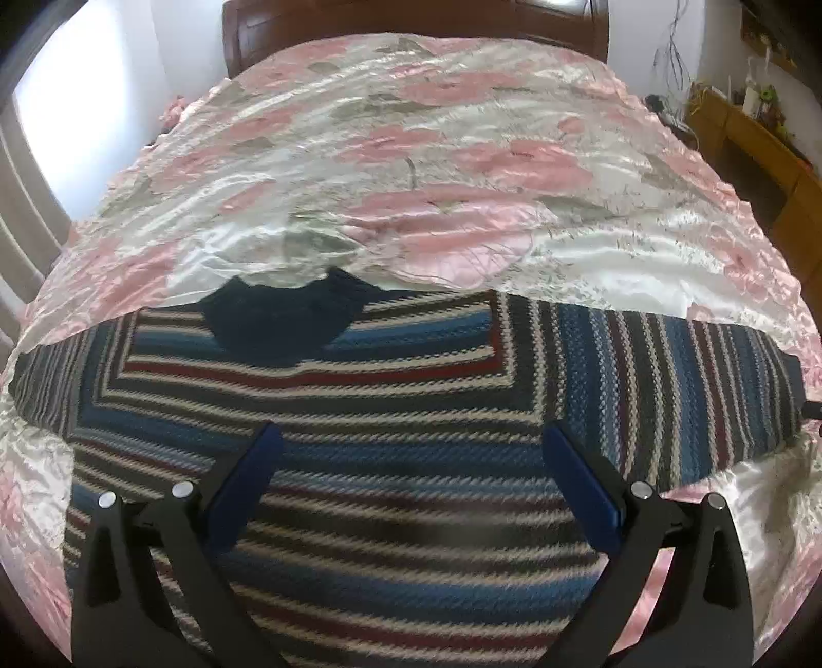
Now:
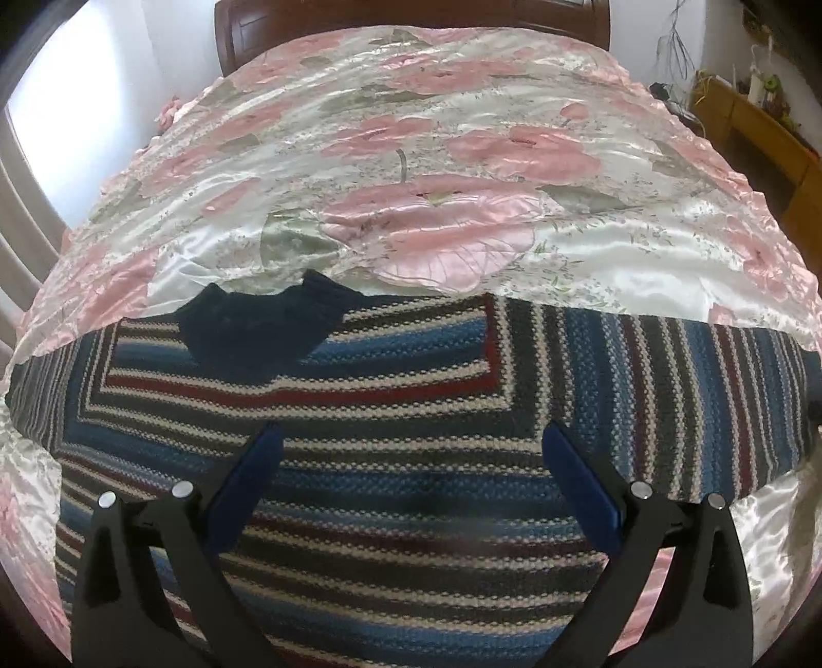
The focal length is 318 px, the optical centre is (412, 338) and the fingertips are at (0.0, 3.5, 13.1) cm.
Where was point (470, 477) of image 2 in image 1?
[479, 444]
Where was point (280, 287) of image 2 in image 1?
[302, 281]
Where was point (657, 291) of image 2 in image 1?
[640, 290]
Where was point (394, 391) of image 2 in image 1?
[411, 372]
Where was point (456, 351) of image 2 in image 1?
[465, 338]
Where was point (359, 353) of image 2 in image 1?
[379, 339]
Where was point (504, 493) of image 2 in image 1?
[508, 457]
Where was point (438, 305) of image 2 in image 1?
[449, 299]
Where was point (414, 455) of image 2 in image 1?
[430, 426]
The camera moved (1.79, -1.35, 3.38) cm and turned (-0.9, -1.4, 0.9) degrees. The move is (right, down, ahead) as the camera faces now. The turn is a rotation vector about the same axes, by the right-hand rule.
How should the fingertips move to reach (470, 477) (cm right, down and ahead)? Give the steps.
Same point in image 1: (479, 444)
Lens distortion: too large to triangulate
Estimated depth: about 17.4 cm
Right of the camera: about 3.4 cm
Down from the camera: about 8.2 cm
Offset = (right, down, depth) - fingertips = (3.4, 8.2, 17.4) - (0.0, 3.5, 13.1) = (3.4, 4.7, 4.3) cm
Between the fingers? no
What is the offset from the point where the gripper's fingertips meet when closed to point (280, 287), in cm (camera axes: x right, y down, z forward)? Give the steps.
Same point in image 1: (302, 281)
Lens distortion: too large to triangulate
Estimated depth: about 27.9 cm
Right of the camera: about -12.5 cm
Down from the camera: about -4.8 cm
Offset = (right, down, depth) - fingertips = (-12.5, -4.8, 27.9) - (0.0, 3.5, 13.1) = (-12.5, -8.3, 14.8) cm
Between the fingers? no
